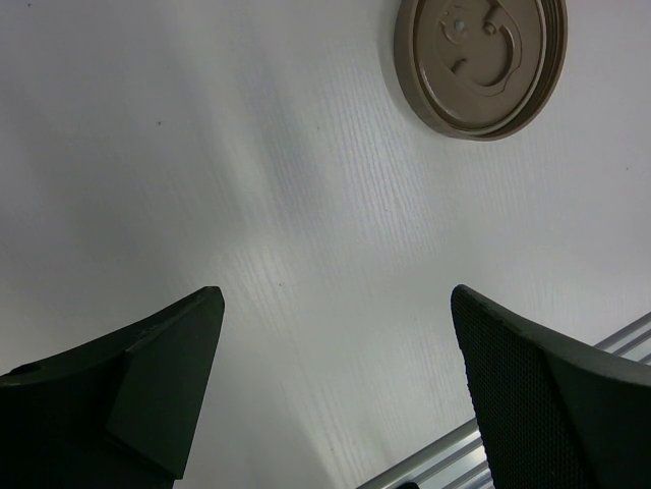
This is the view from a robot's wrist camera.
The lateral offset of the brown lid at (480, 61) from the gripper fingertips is nine centimetres right.
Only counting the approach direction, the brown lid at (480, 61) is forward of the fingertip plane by seventeen centimetres.
